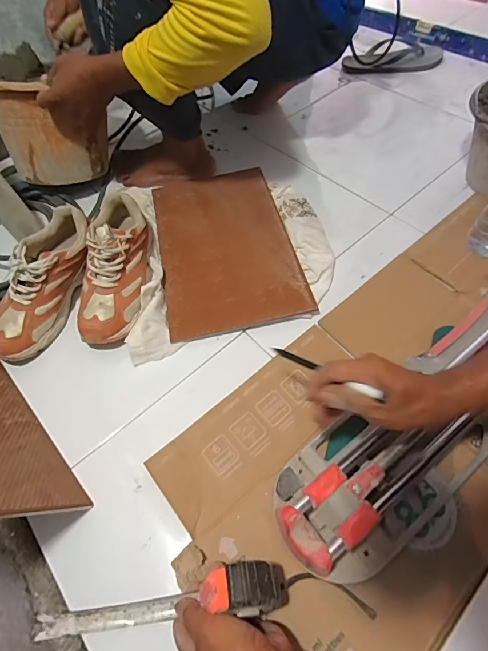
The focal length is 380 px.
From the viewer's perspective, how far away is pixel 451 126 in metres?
0.958

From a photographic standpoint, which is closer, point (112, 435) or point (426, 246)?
point (112, 435)

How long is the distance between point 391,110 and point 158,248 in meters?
0.754

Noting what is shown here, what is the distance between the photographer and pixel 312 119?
0.985m

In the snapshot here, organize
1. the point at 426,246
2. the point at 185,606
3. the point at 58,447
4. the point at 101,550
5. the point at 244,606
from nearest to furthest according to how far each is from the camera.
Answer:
the point at 244,606
the point at 185,606
the point at 101,550
the point at 58,447
the point at 426,246

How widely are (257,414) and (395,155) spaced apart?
0.729 meters

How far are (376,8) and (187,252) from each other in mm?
1282

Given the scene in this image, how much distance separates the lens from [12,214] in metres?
0.700

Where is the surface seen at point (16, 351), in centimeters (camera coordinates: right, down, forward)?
(-36.4, 4.1, 59.0)

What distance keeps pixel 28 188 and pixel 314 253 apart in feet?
2.076

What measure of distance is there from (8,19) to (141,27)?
2.570 feet

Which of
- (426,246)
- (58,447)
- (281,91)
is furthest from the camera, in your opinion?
(281,91)

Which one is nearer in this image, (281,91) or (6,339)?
(6,339)

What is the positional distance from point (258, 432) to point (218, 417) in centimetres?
6.1

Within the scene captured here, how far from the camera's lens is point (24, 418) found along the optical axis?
536mm

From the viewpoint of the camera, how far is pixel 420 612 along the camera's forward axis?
45.5cm

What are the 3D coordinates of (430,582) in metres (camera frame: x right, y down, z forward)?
(0.213, 0.294, 0.472)

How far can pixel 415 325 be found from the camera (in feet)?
2.097

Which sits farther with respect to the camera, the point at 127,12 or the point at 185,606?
the point at 127,12

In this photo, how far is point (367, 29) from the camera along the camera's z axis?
124.9 centimetres

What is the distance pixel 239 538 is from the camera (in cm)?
48.2

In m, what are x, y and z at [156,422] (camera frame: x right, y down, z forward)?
(-0.134, 0.146, 0.583)

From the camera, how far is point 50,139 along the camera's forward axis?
0.701 m
